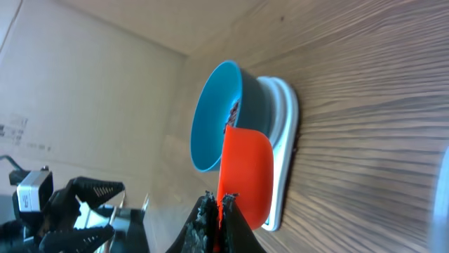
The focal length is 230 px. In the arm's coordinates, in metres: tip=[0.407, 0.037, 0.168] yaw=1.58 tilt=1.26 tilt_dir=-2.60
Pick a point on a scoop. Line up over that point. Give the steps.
Scoop: pixel (245, 175)
Going straight down, the gripper lands at: (420, 233)
Gap right in the picture ≈ -0.008 m
Gap up in the picture ≈ 0.020 m
Picture right, in the arm's axes = (cos(yaw), sin(yaw)) = (cos(1.58), sin(1.58)) = (-0.009, 1.000)
Picture up, in the arm's axes = (-sin(yaw), cos(yaw)) = (-1.000, -0.009)
Move = gap right · picture right + gap up · picture up = -0.008 · (-0.009, 1.000) + 0.020 · (-1.000, -0.009) = (-0.020, -0.008) m
Goal = tip + move = (0.407, 0.037) + (-0.020, -0.008) = (0.387, 0.029) m
Length of the move = √((-0.020)² + (-0.008)²) = 0.022 m
Lined up before the move (within 0.02 m)? 0.022 ≥ 0.02, so no
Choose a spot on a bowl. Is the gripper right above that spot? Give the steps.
Bowl: pixel (210, 120)
Going straight down, the gripper lands at: (420, 233)
Gap right in the picture ≈ -0.231 m
Gap up in the picture ≈ 0.202 m
Picture right, in the arm's axes = (cos(yaw), sin(yaw)) = (cos(1.58), sin(1.58)) = (-0.009, 1.000)
Picture up, in the arm's axes = (-sin(yaw), cos(yaw)) = (-1.000, -0.009)
Move = gap right · picture right + gap up · picture up = -0.231 · (-0.009, 1.000) + 0.202 · (-1.000, -0.009) = (-0.200, -0.233) m
Goal = tip + move = (0.407, 0.037) + (-0.200, -0.233) = (0.207, -0.196) m
Length of the move = √((-0.200)² + (-0.233)²) = 0.307 m
Lined up (within 0.02 m)? 0.307 ≥ 0.02, so no
